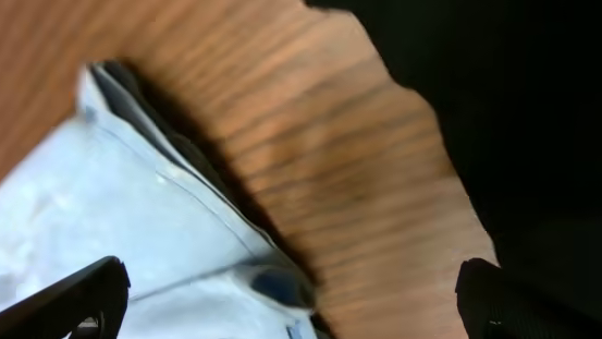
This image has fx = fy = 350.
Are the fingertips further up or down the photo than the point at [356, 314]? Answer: up
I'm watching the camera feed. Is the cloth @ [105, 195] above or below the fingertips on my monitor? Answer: above
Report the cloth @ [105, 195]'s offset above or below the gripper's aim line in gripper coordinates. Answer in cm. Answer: down 2.2 cm
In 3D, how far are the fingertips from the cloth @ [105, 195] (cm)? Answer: 12.1 cm
